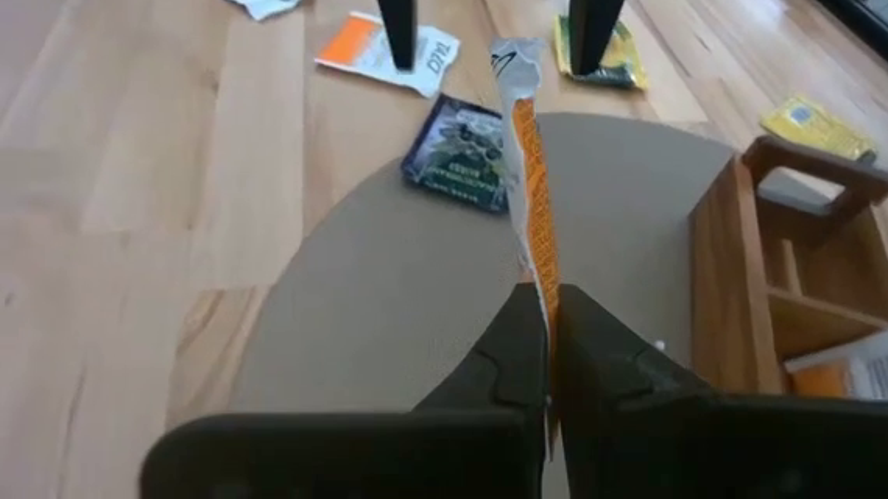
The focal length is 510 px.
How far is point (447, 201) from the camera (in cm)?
26.5
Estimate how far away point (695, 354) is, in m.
0.232
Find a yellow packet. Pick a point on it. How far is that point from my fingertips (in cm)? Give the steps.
Where the fingertips would meet: at (544, 307), depth ≈ 10.9 cm
Yellow packet: at (798, 122), depth ≈ 37.1 cm
Ahead = object depth - fingertip depth = 37.1 - 10.9 = 26.2 cm
Right of the fingertips ≈ 21.4 cm
Down from the fingertips ≈ -9.1 cm
Straight-line distance = √(ahead² + right² + down²) = √(26.2² + 21.4² + (-9.1)²) = 35.0 cm
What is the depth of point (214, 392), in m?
0.186
